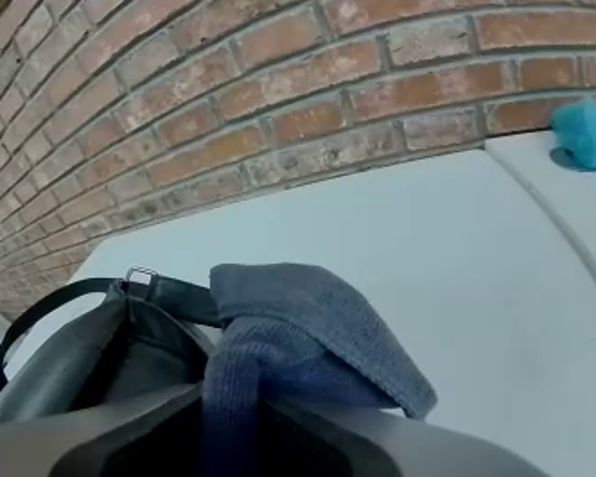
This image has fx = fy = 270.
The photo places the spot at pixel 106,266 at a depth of 0.447 meters.
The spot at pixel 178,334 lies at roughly 0.123 meters from the camera.
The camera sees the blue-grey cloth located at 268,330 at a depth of 0.099 meters.
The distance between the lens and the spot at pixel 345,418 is 0.076 meters.
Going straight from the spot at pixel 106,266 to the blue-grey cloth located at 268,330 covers 0.506 meters.
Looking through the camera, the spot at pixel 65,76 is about 0.323 meters away.
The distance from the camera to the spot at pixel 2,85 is 0.310 meters.
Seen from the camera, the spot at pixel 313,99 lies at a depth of 0.364 meters.
